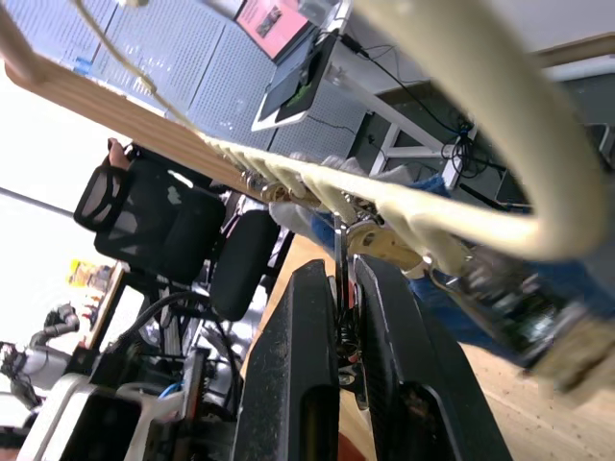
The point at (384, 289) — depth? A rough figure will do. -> 8 cm.
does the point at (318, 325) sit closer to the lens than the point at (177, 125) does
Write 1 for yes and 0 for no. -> 1
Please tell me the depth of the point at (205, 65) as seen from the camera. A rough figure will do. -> 162 cm.
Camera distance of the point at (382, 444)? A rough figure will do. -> 6 cm.
